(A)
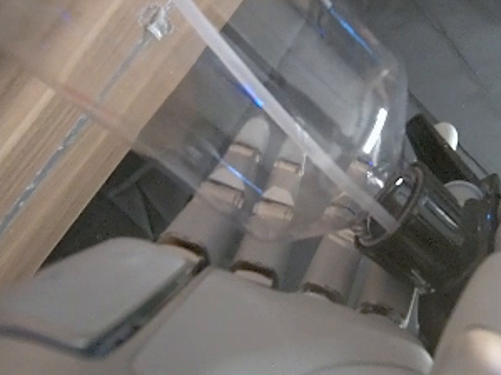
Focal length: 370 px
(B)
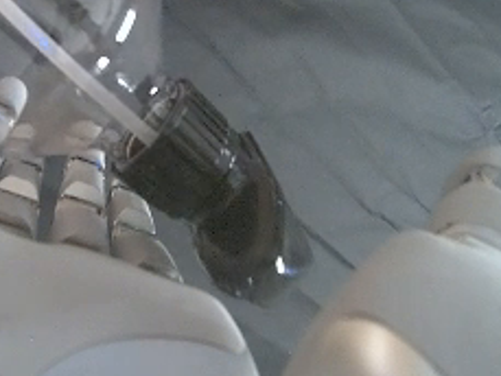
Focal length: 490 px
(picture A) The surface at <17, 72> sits 0.199 m from the camera.
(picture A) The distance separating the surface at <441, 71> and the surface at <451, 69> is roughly 0.020 m.
